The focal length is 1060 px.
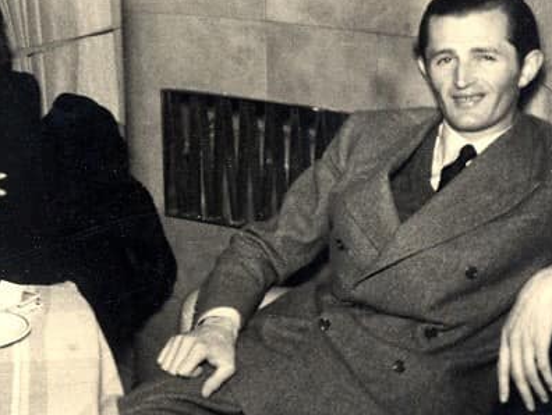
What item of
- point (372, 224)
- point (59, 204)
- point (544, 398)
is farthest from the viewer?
point (59, 204)

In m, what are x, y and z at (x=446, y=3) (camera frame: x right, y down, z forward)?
(0.38, -0.45, 2.32)

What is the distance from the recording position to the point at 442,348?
7.43 feet

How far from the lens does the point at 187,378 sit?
2324mm

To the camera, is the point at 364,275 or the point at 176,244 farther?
the point at 176,244

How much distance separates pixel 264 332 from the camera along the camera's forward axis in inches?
96.8

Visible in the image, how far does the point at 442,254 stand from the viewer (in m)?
2.27

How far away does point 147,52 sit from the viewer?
3.66 meters

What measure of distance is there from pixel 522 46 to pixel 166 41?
157 cm

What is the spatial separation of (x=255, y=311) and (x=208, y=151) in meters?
1.17

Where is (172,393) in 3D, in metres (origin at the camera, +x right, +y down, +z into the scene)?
(-0.22, 0.40, 2.30)

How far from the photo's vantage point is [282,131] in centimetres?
341

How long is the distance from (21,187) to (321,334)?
4.07 feet

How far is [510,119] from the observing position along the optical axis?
239cm

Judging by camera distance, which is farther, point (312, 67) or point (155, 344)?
point (155, 344)

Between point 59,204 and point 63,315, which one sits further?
point 59,204

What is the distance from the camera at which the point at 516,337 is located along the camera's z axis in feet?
6.65

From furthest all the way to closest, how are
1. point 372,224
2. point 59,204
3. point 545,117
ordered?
point 59,204, point 545,117, point 372,224

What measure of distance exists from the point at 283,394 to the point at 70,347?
0.48 meters

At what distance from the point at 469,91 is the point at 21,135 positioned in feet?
5.11

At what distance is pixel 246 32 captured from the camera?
11.2 feet

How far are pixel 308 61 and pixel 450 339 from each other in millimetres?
1279

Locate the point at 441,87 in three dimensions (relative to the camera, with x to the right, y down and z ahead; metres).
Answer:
(0.37, -0.27, 2.35)
